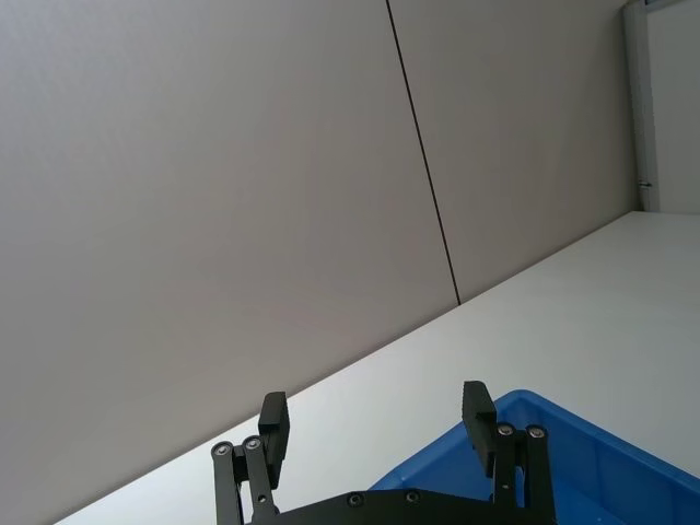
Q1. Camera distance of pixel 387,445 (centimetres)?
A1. 42.4 cm

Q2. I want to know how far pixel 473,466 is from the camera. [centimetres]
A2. 32.1 cm

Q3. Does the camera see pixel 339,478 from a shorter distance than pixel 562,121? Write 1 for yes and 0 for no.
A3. 1

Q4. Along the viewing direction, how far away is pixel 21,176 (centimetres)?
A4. 39.7 cm

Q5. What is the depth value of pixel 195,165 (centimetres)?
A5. 46.6 cm

